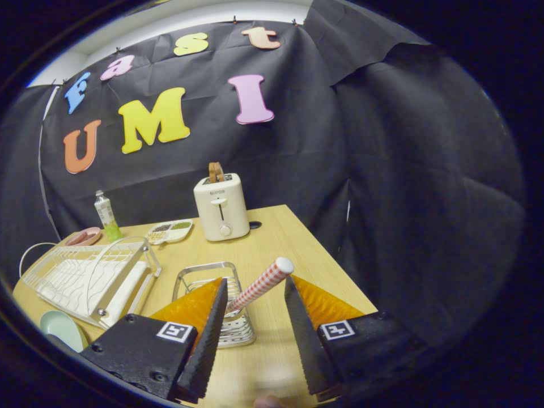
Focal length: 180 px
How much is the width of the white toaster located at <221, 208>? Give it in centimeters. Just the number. 11.5
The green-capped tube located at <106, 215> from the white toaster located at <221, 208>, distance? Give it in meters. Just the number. 0.422
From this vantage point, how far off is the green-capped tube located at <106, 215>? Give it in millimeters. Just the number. 452
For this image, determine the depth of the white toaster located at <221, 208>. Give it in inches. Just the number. 16.7
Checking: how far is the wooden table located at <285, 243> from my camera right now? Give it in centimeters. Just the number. 39.5
